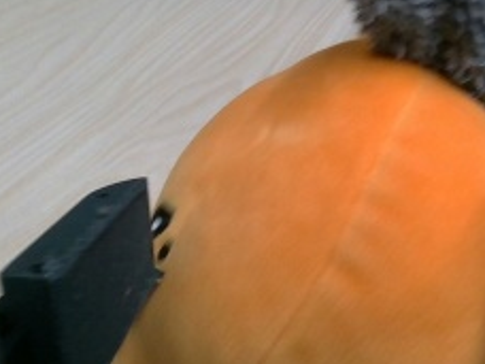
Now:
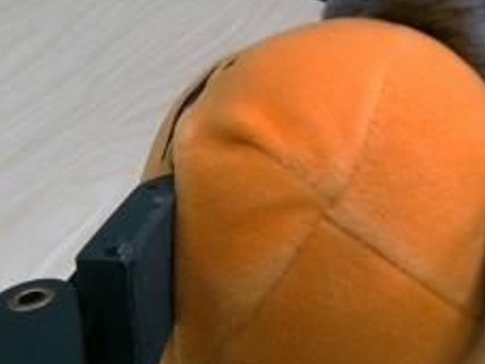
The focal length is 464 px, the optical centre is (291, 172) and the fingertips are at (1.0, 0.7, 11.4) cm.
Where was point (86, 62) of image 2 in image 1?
[118, 63]
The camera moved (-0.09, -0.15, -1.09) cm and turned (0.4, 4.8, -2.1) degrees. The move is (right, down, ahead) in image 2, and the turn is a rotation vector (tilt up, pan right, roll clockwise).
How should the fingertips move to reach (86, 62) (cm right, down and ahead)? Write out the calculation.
In image 1: (118, 63)
Lens distortion: small
Without the rotation = (118, 63) rotated by (-0.4, -4.8, 2.1) degrees = (77, 55)
Disparity in x = 77 - 86 = -9 px, too small to triangulate
Depth by eye: about 31.6 cm
Right of the camera: about -14.1 cm
Down from the camera: about -7.6 cm
From the fingertips = (right, down, depth) - fingertips = (-14.1, -7.6, 31.6) - (1.0, 0.7, 11.4) = (-15.1, -8.3, 20.2) cm
Between the fingers? no
